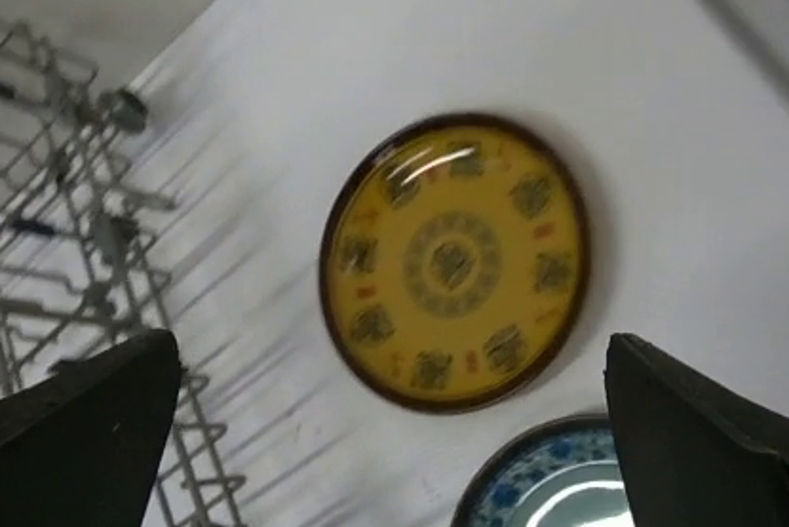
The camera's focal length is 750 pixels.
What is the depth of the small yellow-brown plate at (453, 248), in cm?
37.8
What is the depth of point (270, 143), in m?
0.464
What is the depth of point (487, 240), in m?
0.373
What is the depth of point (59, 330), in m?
0.494
